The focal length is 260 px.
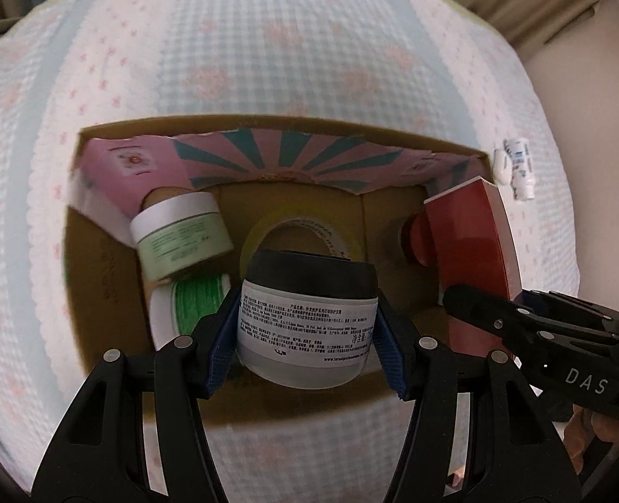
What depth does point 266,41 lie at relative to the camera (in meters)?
0.221

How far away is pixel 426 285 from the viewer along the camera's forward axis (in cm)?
25.8

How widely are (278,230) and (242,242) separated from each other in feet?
0.108

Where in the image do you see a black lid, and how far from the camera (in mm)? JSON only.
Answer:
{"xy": [309, 275], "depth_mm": 82}

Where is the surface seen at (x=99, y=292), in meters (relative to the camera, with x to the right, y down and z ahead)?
(-0.132, 0.029, 0.122)

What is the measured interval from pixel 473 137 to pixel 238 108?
0.331 m

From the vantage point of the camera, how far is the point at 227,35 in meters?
0.208

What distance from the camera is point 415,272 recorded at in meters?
0.255

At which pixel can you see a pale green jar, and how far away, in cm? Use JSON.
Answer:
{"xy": [182, 235], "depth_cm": 14.1}

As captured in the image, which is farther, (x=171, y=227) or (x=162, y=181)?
(x=162, y=181)

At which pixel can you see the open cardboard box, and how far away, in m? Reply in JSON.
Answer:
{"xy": [98, 290], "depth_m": 0.121}

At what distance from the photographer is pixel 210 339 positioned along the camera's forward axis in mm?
80

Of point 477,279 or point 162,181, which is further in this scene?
point 162,181

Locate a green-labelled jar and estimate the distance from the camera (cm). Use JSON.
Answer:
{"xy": [190, 303], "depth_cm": 14.4}

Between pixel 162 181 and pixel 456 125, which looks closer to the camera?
pixel 162 181

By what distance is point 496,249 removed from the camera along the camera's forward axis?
4.14 inches

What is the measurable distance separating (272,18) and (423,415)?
1.249 ft

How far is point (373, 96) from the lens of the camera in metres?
0.255

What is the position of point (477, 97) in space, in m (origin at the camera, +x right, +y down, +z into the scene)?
(0.293, -0.257, 0.314)

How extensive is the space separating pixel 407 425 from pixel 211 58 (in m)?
0.486

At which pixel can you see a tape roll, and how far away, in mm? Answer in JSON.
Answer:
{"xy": [303, 231], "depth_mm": 225}

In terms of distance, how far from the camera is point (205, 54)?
0.202 meters
